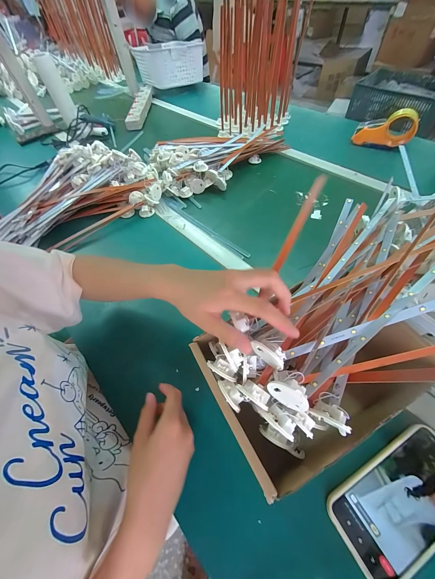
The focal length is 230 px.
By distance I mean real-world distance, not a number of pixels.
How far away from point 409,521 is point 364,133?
0.867 meters

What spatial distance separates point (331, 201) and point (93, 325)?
0.604 metres

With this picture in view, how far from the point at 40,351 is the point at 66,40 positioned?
7.948ft

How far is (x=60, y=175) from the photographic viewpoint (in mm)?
596

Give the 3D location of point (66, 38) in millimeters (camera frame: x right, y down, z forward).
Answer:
(-1058, -1767, 1598)

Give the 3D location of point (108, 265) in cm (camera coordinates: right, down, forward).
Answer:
(-15.5, -3.4, 32.4)

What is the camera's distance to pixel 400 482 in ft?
0.850

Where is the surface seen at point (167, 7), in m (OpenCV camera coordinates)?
(-0.270, -1.520, 1.224)

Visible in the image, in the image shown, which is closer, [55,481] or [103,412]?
[55,481]

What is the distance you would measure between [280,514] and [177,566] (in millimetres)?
821

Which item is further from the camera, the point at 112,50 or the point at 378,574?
the point at 112,50

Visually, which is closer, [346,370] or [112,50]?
[346,370]

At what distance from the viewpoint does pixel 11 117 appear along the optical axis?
0.902 m

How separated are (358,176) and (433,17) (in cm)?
222.3

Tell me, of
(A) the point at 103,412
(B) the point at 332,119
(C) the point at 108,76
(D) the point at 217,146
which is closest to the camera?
(A) the point at 103,412

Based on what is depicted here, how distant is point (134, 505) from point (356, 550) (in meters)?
0.231

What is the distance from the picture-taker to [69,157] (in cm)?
60.3

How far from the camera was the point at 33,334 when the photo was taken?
249mm

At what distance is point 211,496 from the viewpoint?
10.82 inches

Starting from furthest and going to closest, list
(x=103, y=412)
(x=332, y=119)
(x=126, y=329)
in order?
(x=332, y=119) → (x=126, y=329) → (x=103, y=412)

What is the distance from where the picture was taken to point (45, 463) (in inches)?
7.45

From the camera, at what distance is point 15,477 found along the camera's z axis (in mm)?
168

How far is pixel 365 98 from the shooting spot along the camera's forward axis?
1882mm
